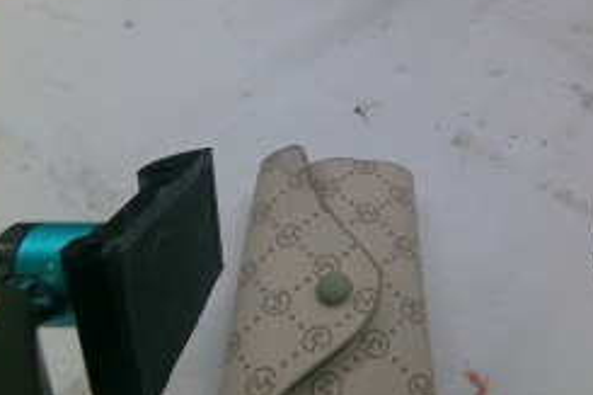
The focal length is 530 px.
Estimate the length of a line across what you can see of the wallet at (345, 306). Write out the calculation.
True span ≈ 5.9 cm
Edges: (235, 306), (424, 306)
Span in pixels = 424 − 235 = 189 px
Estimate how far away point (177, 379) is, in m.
0.170
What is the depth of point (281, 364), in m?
0.143
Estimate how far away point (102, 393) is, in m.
0.075
